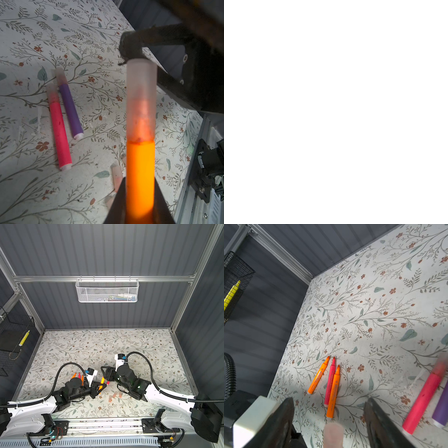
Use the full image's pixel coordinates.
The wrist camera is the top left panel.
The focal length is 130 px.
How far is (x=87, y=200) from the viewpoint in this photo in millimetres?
184

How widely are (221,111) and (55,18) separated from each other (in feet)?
1.34

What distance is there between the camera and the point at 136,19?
2.104ft

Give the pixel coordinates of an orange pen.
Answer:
(139, 170)

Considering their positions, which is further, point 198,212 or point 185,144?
point 185,144

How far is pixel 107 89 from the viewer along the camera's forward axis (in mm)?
311

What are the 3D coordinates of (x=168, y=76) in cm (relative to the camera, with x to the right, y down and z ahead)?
(4.2, -2.5, 8.7)

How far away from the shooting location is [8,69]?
23.1 centimetres

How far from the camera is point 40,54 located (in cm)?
27.2

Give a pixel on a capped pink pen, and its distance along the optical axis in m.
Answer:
(59, 133), 0.201 m

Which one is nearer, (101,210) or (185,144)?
(101,210)

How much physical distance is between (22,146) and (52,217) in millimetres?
88

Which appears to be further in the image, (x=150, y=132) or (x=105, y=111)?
(x=105, y=111)

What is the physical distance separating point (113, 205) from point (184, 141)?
1.196 feet

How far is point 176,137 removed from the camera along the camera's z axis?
34.6cm

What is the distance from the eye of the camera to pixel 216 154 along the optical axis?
289 millimetres

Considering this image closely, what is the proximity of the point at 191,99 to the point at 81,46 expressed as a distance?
0.32 metres

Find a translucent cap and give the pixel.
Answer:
(140, 93)

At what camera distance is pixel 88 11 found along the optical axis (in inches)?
17.86

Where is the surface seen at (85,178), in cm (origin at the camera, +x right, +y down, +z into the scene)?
(-3.6, 9.2, 19.7)
